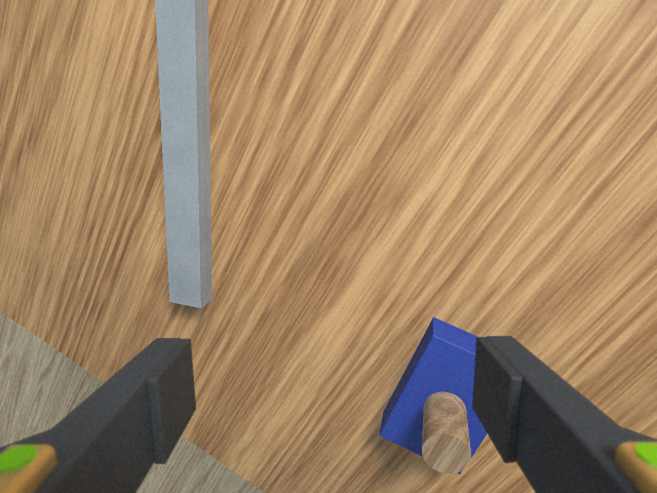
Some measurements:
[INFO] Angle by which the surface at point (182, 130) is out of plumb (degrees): 90°
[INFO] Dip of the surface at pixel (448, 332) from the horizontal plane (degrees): 90°
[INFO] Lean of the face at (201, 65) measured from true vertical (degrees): 0°
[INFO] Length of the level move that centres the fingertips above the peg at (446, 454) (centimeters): 9.4 centimetres
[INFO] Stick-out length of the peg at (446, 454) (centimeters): 3.1 centimetres
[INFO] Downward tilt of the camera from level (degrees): 68°
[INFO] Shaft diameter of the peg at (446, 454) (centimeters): 2.2 centimetres
